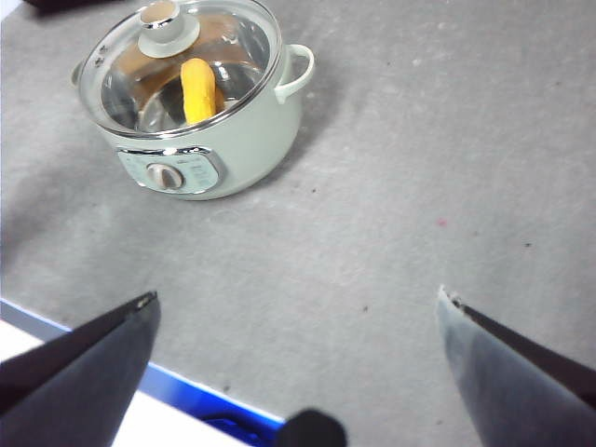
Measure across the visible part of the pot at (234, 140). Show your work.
True span ≈ 25.1 cm
Edges: (124, 167), (274, 16)
Span in the image = √((274 - 124)² + (167 - 16)²) = 213 px
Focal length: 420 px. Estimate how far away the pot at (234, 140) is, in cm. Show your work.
Depth = focal length × true span / span in the image = 420 × 25.1 / 213 = 49.5 cm
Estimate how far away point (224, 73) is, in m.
0.589
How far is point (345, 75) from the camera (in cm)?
61.8
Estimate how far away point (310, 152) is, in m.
0.558
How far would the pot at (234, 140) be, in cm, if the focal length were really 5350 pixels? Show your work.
Depth = focal length × true span / span in the image = 5350 × 25.1 / 213 = 630.4 cm
